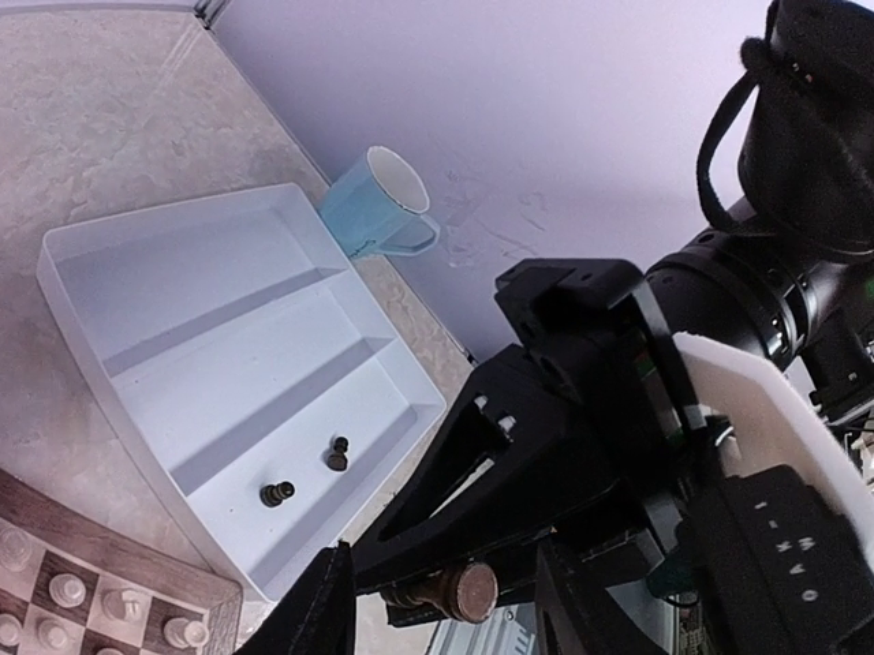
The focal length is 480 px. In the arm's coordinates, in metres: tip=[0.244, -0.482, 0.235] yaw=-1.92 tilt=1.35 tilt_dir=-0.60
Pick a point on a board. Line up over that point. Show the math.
Board: at (68, 545)
Where the gripper would land: (164, 615)
Gap right in the image ≈ -0.059 m
Gap up in the image ≈ 0.018 m
Image right, in the arm's axes = (cos(yaw), sin(yaw)) = (cos(-1.92), sin(-1.92)) = (-0.342, -0.940)
Image up, in the arm's axes = (-sin(yaw), cos(yaw)) = (0.940, -0.342)
Move = gap right × image right + gap up × image up = -0.059 × (-0.342, -0.940) + 0.018 × (0.940, -0.342) = (0.037, 0.049) m
Goal = tip + move = (0.244, -0.482) + (0.037, 0.049) = (0.281, -0.433) m
Length of the move = √(0.037² + 0.049²) = 0.061 m
Lined up already (within 0.02 m)? 0.061 ≥ 0.02, so no
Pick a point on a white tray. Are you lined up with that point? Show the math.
White tray: at (232, 344)
Where the gripper would land: (164, 615)
Gap right in the image ≈ 0.002 m
Gap up in the image ≈ 0.206 m
Image right, in the arm's axes = (cos(yaw), sin(yaw)) = (cos(-1.92), sin(-1.92)) = (-0.342, -0.940)
Image up, in the arm's axes = (-sin(yaw), cos(yaw)) = (0.940, -0.342)
Move = gap right × image right + gap up × image up = 0.002 × (-0.342, -0.940) + 0.206 × (0.940, -0.342) = (0.193, -0.072) m
Goal = tip + move = (0.244, -0.482) + (0.193, -0.072) = (0.437, -0.554) m
Length of the move = √(0.193² + (-0.072)²) = 0.206 m
Lined up (within 0.02 m)? 0.206 ≥ 0.02, so no
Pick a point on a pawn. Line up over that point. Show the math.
Pawn: at (183, 633)
Where the gripper would land: (164, 615)
Gap right in the image ≈ 0.010 m
Gap up in the image ≈ -0.007 m
Image right, in the arm's axes = (cos(yaw), sin(yaw)) = (cos(-1.92), sin(-1.92)) = (-0.342, -0.940)
Image up, in the arm's axes = (-sin(yaw), cos(yaw)) = (0.940, -0.342)
Move = gap right × image right + gap up × image up = 0.010 × (-0.342, -0.940) + (-0.007) × (0.940, -0.342) = (-0.010, -0.007) m
Goal = tip + move = (0.244, -0.482) + (-0.010, -0.007) = (0.234, -0.489) m
Length of the move = √((-0.010)² + (-0.007)²) = 0.012 m
Lined up already (within 0.02 m)? 0.012 < 0.02, so yes
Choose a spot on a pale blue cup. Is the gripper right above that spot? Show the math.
Pale blue cup: at (374, 208)
Where the gripper would land: (164, 615)
Gap right in the image ≈ 0.049 m
Gap up in the image ≈ 0.344 m
Image right, in the arm's axes = (cos(yaw), sin(yaw)) = (cos(-1.92), sin(-1.92)) = (-0.342, -0.940)
Image up, in the arm's axes = (-sin(yaw), cos(yaw)) = (0.940, -0.342)
Move = gap right × image right + gap up × image up = 0.049 × (-0.342, -0.940) + 0.344 × (0.940, -0.342) = (0.307, -0.164) m
Goal = tip + move = (0.244, -0.482) + (0.307, -0.164) = (0.551, -0.646) m
Length of the move = √(0.307² + (-0.164)²) = 0.348 m
Lined up (within 0.02 m)? 0.348 ≥ 0.02, so no
